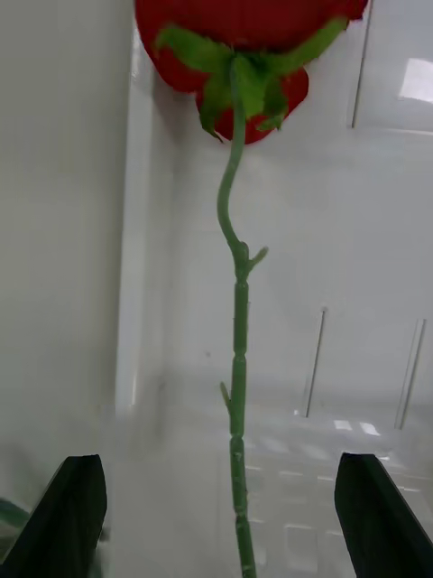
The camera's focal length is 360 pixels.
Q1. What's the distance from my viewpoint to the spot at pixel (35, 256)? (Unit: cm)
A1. 23.5

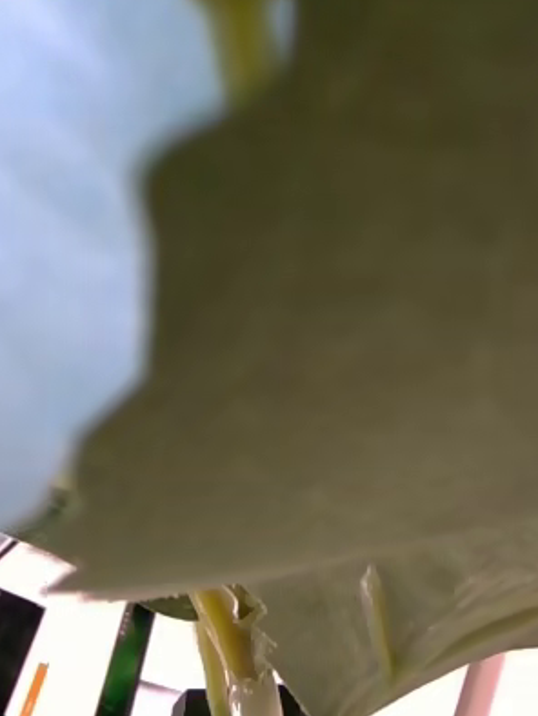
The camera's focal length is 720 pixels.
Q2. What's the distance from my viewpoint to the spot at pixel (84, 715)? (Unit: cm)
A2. 159.0

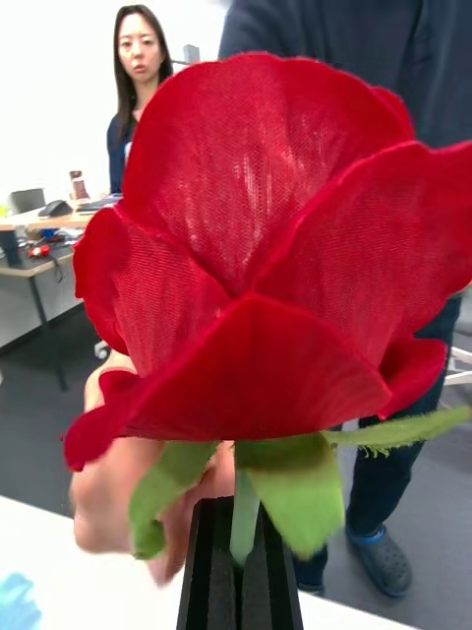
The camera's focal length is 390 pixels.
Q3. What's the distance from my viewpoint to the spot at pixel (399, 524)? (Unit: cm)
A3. 127.1

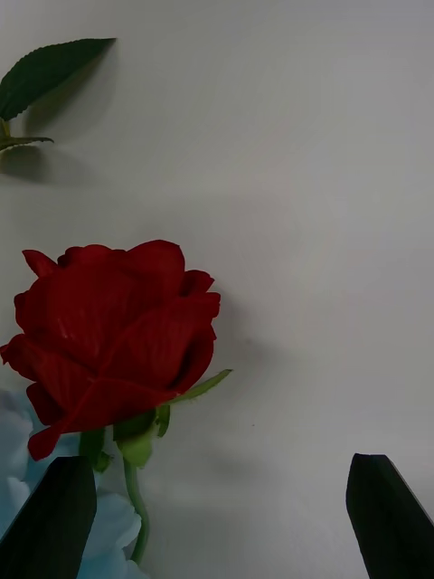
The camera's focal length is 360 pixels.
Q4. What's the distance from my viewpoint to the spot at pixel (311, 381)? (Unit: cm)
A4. 15.5

